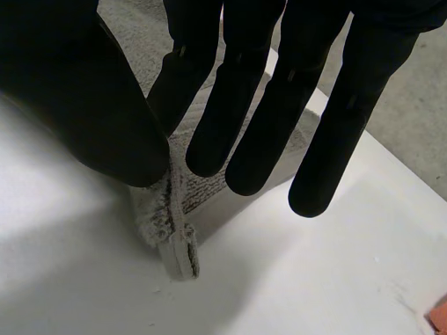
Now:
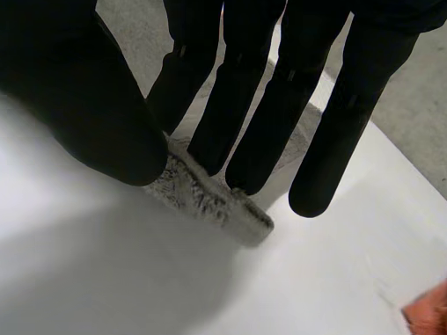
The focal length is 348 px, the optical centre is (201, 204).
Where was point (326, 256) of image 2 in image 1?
[336, 260]
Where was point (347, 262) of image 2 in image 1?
[359, 266]
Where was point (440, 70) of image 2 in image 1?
[423, 68]
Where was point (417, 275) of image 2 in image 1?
[432, 276]
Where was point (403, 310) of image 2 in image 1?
[427, 316]
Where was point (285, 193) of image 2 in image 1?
[285, 194]
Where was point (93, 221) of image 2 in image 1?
[61, 230]
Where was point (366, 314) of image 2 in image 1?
[389, 323]
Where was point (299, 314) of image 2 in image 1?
[317, 329]
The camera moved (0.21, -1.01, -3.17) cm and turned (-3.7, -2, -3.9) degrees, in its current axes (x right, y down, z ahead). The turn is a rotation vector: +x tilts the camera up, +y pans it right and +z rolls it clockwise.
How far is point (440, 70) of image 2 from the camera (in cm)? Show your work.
In image 1: (423, 68)
Lens distortion: small
With the camera's turn undone = (423, 68) rotated by (3.7, 2, 3.9) degrees = (457, 55)
Disparity in x = 457 - 440 = 17 px
Pixels from centre = 457 - 201 = 256 px
Depth = (focal length * move right - pixels from centre * move ahead) / disparity = (348 * 0.21 - 256 * (-3.17)) / 17 = (73.08 - (-811.52)) / 17 = 884.6 / 17 = 52.0 cm
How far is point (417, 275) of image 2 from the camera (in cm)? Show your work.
In image 1: (432, 276)
Lens distortion: small
With the camera's turn undone = (432, 276) rotated by (3.7, 2, 3.9) degrees = (442, 270)
Disparity in x = 442 - 417 = 25 px
Pixels from centre = 442 - 201 = 241 px
Depth = (focal length * move right - pixels from centre * move ahead) / disparity = (348 * 0.21 - 241 * (-3.17)) / 25 = (73.08 - (-763.97)) / 25 = 837.05 / 25 = 33.5 cm
